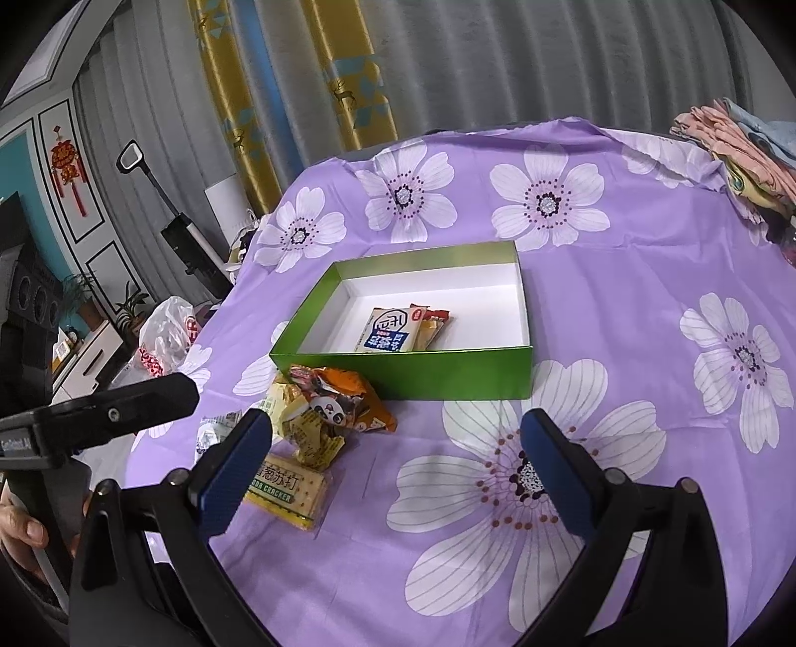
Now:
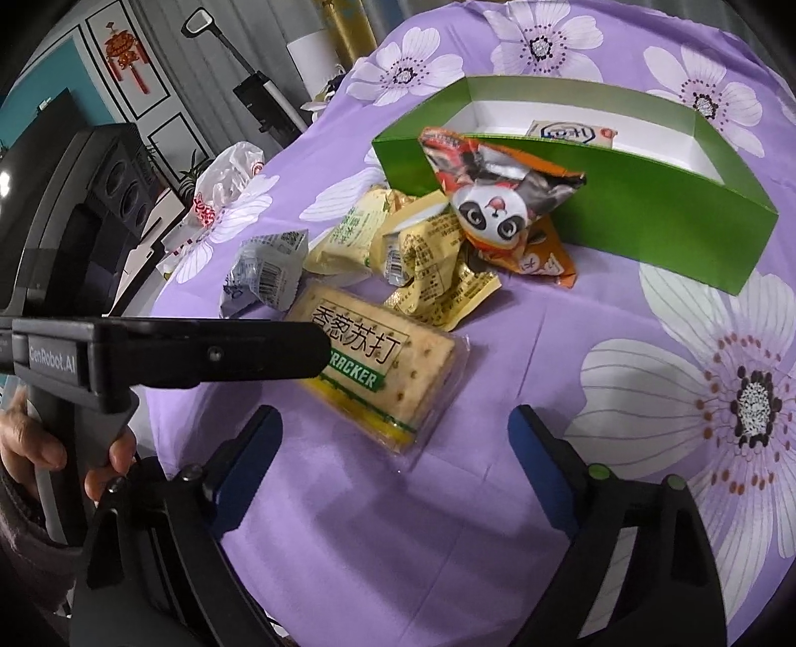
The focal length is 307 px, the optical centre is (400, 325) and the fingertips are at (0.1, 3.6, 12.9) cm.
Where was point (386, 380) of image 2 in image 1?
[295, 497]
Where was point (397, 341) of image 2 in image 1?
[297, 478]
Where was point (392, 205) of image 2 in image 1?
[287, 396]
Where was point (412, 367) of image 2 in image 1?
[305, 490]
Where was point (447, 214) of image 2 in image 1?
[312, 408]
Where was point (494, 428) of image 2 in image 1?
[352, 514]
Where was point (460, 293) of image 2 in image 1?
[327, 448]
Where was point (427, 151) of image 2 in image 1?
[293, 379]
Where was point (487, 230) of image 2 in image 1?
[329, 419]
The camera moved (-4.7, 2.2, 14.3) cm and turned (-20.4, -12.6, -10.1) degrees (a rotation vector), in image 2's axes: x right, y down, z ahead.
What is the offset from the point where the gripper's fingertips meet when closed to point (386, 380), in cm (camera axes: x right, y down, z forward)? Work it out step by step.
In image 1: (295, 497)
Lens distortion: too large to triangulate
Depth by eye ≈ 13.0 cm
Right of the camera = (x - centre x) · depth / focal length = (386 - 400) · 13.0 / 307 = -0.6 cm
Down from the camera = (y - centre y) · depth / focal length = (380 - 325) · 13.0 / 307 = 2.3 cm
From the fingertips = (right, down, depth) - fingertips = (-0.6, 2.3, 13.0) - (0.1, 3.6, 12.9) = (-0.7, -1.3, 0.1) cm
Between the fingers? maybe
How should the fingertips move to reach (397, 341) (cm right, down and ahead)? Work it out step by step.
In image 1: (297, 478)
Lens distortion: too large to triangulate
Depth by eye ≈ 13.7 cm
Right of the camera = (x - centre x) · depth / focal length = (397 - 400) · 13.7 / 307 = -0.1 cm
Down from the camera = (y - centre y) · depth / focal length = (341 - 325) · 13.7 / 307 = 0.7 cm
From the fingertips = (right, down, depth) - fingertips = (-0.1, 0.7, 13.7) - (0.1, 3.6, 12.9) = (-0.2, -2.9, 0.8) cm
Between the fingers? no
